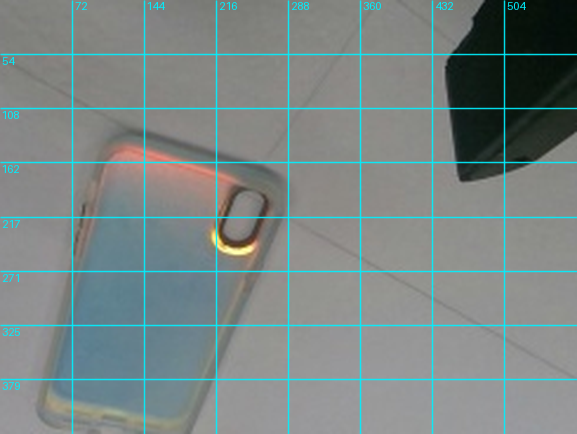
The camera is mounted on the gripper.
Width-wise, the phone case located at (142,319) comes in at eight centimetres.
